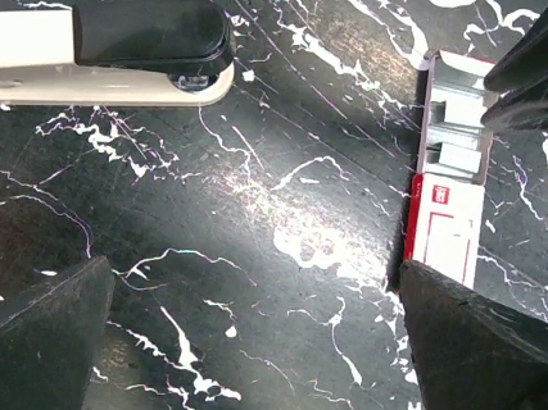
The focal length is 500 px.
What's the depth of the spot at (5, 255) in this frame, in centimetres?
Approx. 23.9 cm.
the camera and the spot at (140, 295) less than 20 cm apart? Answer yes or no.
No.
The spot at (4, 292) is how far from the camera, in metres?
Approx. 0.239 m.
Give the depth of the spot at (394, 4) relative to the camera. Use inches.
Approx. 11.3 in.
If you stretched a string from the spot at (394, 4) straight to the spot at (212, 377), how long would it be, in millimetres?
Approx. 230 mm.
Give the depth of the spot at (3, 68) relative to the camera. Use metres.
Approx. 0.203 m.
